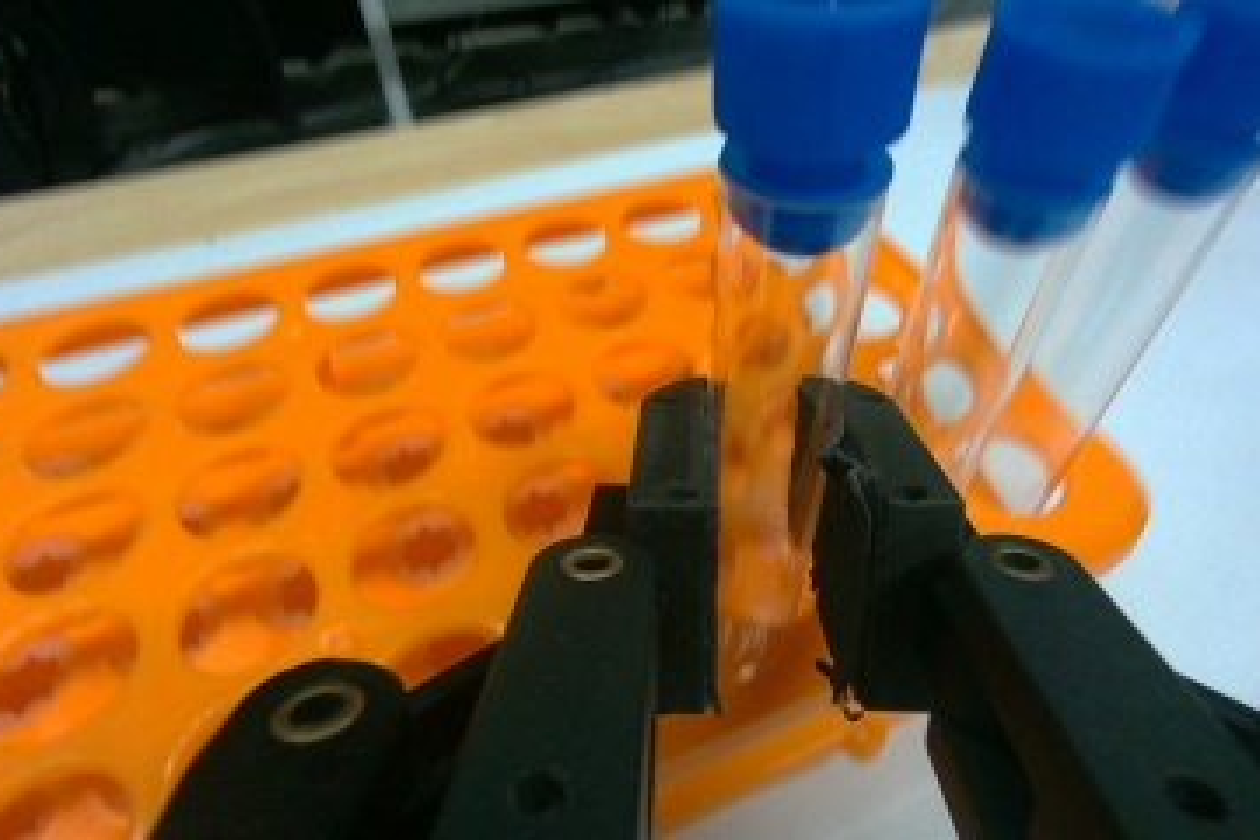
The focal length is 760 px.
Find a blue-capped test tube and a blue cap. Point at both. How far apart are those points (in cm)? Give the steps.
Blue-capped test tube: pixel (817, 57), depth ≈ 5.0 cm
Blue cap: pixel (1083, 57), depth ≈ 5.8 cm
Gap across the image ≈ 2.2 cm
Depth gap = 5.8 − 5.0 = 0.8 cm
Straight-line distance = √(gap across the image² + depth gap²) = √(2.2² + 0.8²) = 2.3 cm
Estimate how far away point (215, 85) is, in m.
1.383
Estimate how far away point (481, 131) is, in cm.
34.2
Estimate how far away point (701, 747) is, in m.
0.085
